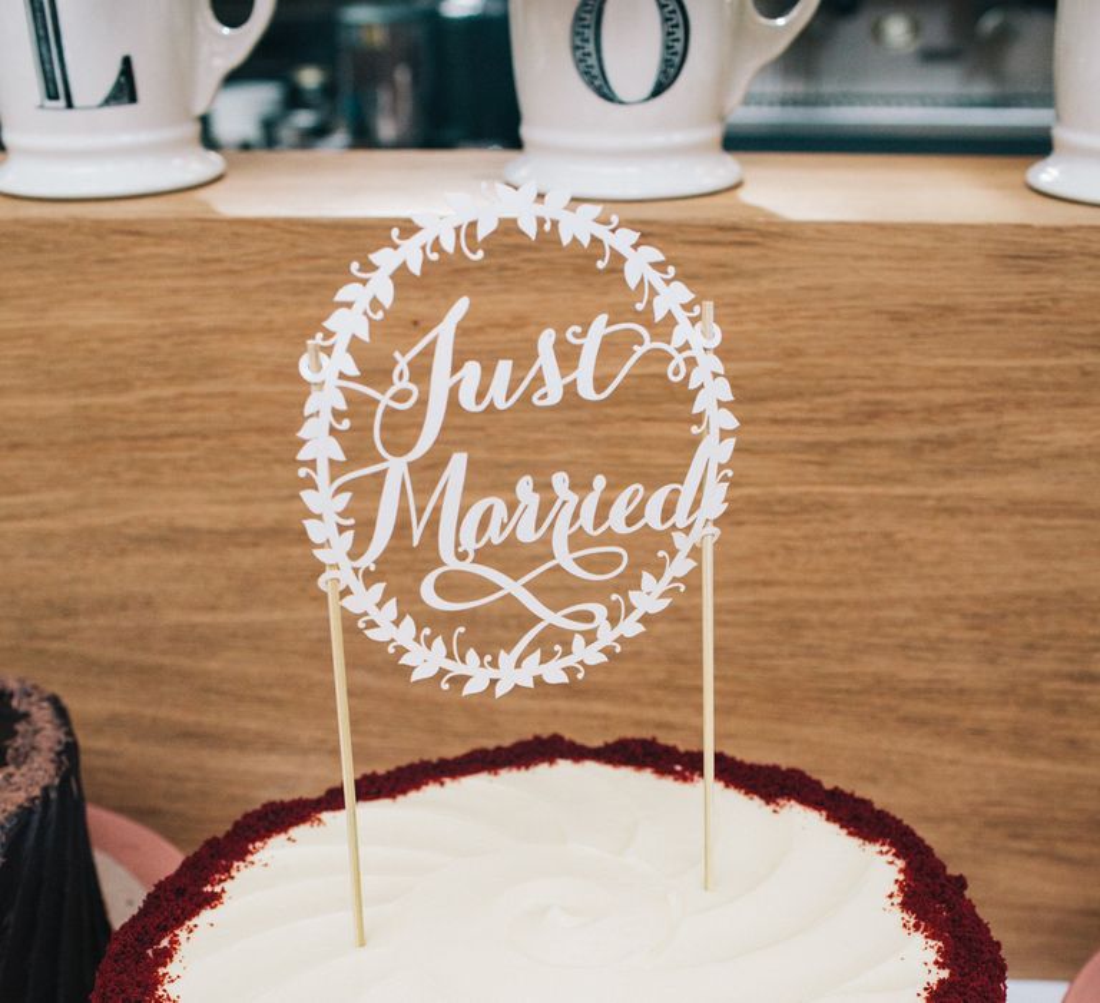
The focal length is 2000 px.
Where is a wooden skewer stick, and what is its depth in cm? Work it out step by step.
Location: (341, 711)
Opposite edges: (311, 341), (363, 943)
Apparent size = sqrt((363 - 311)^2 + (943 - 341)^2) = 604 px
Physical size ≈ 14.9 cm
Depth = focal length * physical size / apparent size = 2000 * 14.9 / 604 = 49.3 cm
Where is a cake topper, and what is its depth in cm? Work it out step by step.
Location: (532, 499)
Opposite edges: (360, 940), (514, 189)
Apparent size = sqrt((514 - 360)^2 + (940 - 189)^2) = 767 px
Physical size ≈ 19.6 cm
Depth = focal length * physical size / apparent size = 2000 * 19.6 / 767 = 51.1 cm
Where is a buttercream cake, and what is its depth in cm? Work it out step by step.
Location: (565, 896)
Opposite edges: (149, 896), (958, 889)
Apparent size = sqrt((958 - 149)^2 + (896 - 889)^2) = 809 px
Physical size ≈ 20.8 cm
Depth = focal length * physical size / apparent size = 2000 * 20.8 / 809 = 51.4 cm
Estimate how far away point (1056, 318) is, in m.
0.57
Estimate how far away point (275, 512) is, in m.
0.62
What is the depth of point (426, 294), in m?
0.59
